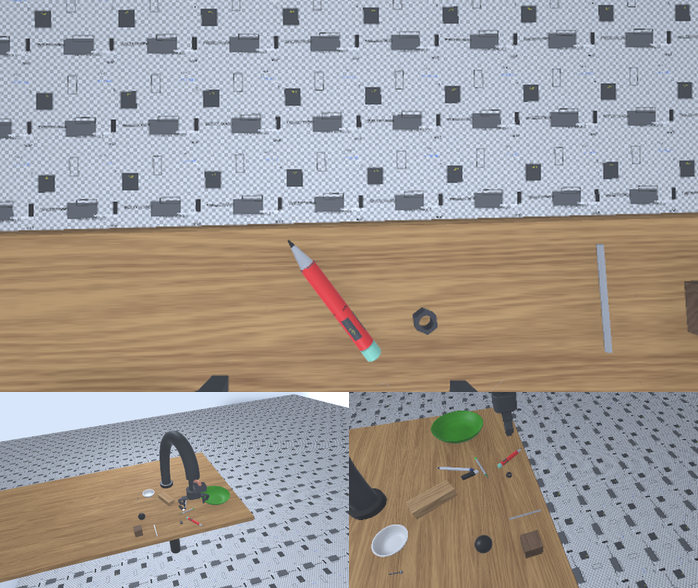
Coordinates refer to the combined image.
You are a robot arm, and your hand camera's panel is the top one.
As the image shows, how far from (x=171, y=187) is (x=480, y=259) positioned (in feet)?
2.931

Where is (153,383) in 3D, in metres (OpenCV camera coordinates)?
(-0.147, 0.141, 0.259)

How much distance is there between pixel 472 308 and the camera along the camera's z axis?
0.277 metres

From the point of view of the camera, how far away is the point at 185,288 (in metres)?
0.260

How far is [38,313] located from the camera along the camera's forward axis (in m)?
0.252

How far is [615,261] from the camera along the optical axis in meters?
0.286

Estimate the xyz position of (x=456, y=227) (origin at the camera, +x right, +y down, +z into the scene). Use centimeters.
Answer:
(8.3, 2.4, 27.6)

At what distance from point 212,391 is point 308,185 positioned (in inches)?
33.58

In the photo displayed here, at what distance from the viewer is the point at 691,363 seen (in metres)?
0.291

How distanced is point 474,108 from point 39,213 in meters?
1.244

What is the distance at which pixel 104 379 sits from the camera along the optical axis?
25.6cm

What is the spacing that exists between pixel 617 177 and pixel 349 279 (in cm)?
109.5

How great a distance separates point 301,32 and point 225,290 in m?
0.886

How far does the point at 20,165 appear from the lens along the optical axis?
910 millimetres

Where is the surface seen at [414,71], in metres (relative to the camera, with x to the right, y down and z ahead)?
(0.185, -0.352, 0.994)

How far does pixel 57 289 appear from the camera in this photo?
0.253 m

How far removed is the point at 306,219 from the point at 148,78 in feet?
1.920

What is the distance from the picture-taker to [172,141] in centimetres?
94.2
